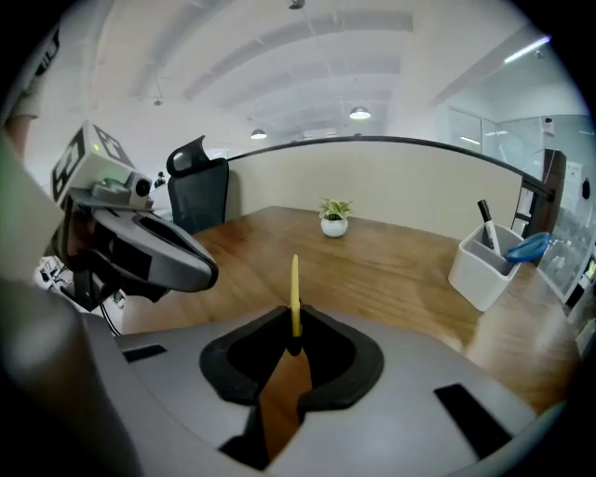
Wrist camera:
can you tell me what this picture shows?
it's a wide fisheye view from a gripper over a wooden desk in a bright office.
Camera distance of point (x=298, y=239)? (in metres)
0.328 metres.
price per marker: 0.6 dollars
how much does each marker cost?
each marker costs 0.6 dollars.
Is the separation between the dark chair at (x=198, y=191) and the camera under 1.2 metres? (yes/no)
Yes.
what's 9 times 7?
it's 63
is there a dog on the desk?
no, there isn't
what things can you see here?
there's a wooden desk, a small potted plant, a white holder with a marker and something blue in it, an office chair, and some gripper parts.
